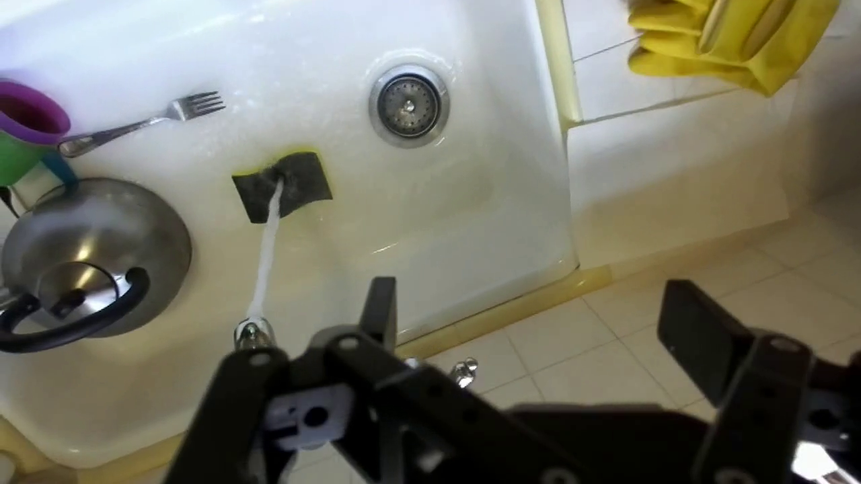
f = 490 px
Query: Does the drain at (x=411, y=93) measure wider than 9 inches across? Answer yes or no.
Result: No
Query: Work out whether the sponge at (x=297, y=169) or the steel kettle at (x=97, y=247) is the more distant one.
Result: The sponge
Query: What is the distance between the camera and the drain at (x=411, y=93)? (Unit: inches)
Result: 26.3 inches
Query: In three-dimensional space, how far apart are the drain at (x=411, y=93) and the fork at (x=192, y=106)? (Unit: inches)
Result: 10.9 inches
